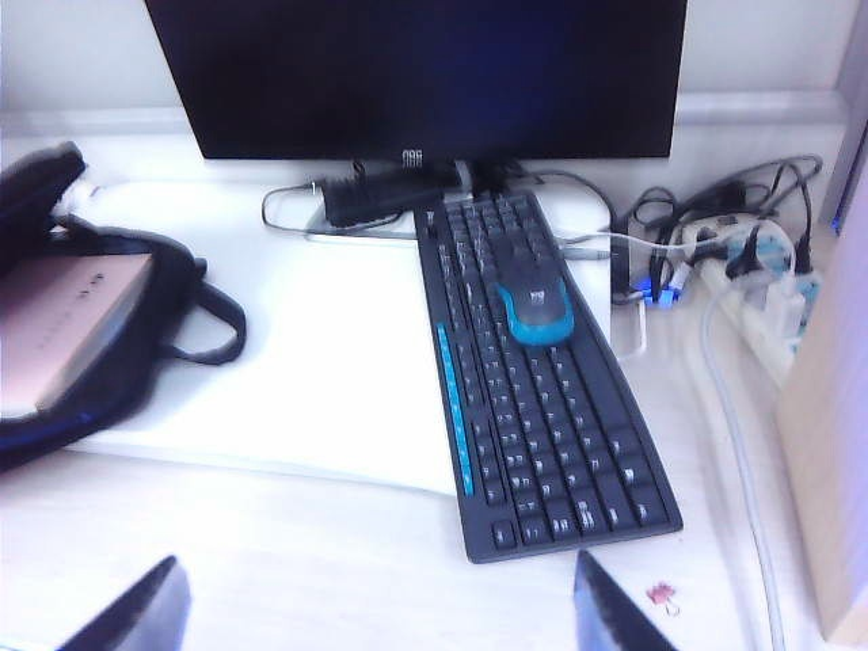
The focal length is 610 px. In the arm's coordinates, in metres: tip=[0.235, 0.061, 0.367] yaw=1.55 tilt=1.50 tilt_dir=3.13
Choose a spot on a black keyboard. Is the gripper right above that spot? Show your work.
Black keyboard: pixel (536, 375)
Spot straight below the gripper: below the image
Gap right in the image ≈ 0.050 m
Gap up in the image ≈ 0.328 m
Image right, in the arm's axes = (cos(yaw), sin(yaw)) = (cos(1.55), sin(1.55)) = (0.021, 1.000)
Image up, in the arm's axes = (-sin(yaw), cos(yaw)) = (-1.000, 0.021)
Move = gap right × image right + gap up × image up = 0.050 × (0.021, 1.000) + 0.328 × (-1.000, 0.021) = (-0.327, 0.057) m
Goal = tip + move = (0.235, 0.061) + (-0.327, 0.057) = (-0.092, 0.118) m
Distance to move = √((-0.327)² + 0.057²) = 0.332 m
Lined up (within 0.02 m)? 0.332 ≥ 0.02, so no
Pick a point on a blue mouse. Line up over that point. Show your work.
Blue mouse: pixel (539, 311)
Spot straight below the gripper: below the image
Gap right in the image ≈ 0.057 m
Gap up in the image ≈ 0.366 m
Image right, in the arm's axes = (cos(yaw), sin(yaw)) = (cos(1.55), sin(1.55)) = (0.021, 1.000)
Image up, in the arm's axes = (-sin(yaw), cos(yaw)) = (-1.000, 0.021)
Move = gap right × image right + gap up × image up = 0.057 × (0.021, 1.000) + 0.366 × (-1.000, 0.021) = (-0.365, 0.065) m
Goal = tip + move = (0.235, 0.061) + (-0.365, 0.065) = (-0.130, 0.126) m
Distance to move = √((-0.365)² + 0.065²) = 0.371 m
Lined up before moving (within 0.02 m)? 0.371 ≥ 0.02, so no
